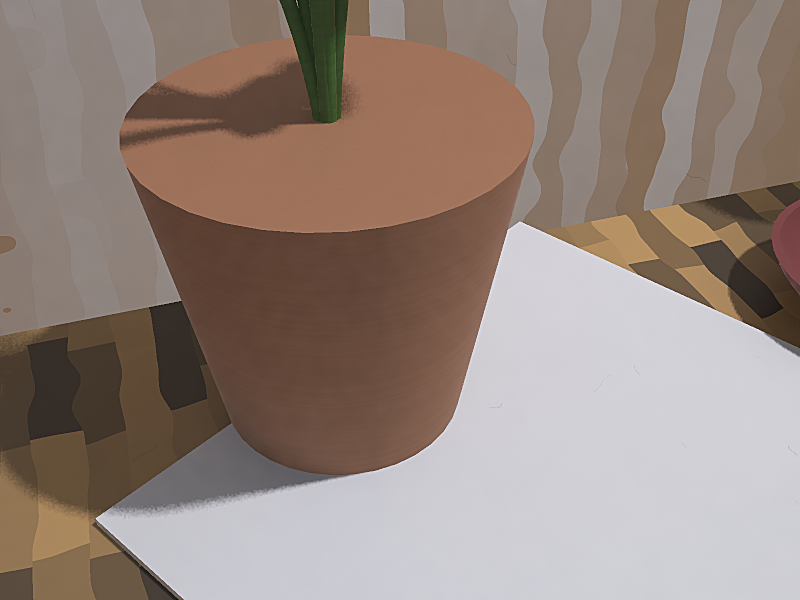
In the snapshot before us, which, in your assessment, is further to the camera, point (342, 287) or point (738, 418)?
point (738, 418)

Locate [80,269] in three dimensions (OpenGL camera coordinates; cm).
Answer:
(-17.3, 1.6, -52.1)

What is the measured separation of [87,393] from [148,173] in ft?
0.38

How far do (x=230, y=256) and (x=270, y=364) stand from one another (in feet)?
0.13

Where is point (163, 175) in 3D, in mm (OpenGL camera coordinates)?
(-59, 31, -241)

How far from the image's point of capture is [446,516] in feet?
0.93

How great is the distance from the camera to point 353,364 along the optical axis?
0.844 ft

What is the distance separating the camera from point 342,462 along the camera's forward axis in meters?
0.29

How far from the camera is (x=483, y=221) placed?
24.2 centimetres

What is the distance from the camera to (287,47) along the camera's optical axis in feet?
0.99

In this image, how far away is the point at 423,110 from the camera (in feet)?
0.88

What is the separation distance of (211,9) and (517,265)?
0.20 m

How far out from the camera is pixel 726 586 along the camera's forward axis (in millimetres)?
265

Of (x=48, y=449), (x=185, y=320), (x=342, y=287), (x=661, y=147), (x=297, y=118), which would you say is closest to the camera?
(x=342, y=287)

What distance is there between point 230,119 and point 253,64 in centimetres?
3.5

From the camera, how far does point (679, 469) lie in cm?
29.8

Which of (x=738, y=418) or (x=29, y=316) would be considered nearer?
(x=738, y=418)

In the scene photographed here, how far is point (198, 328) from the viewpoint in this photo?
0.27m

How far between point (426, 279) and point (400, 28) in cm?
28.8

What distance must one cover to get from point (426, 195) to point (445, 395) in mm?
80

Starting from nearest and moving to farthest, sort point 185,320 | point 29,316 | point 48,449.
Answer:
point 48,449 → point 185,320 → point 29,316

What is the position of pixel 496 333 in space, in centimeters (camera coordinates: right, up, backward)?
(3.5, -1.2, -34.9)
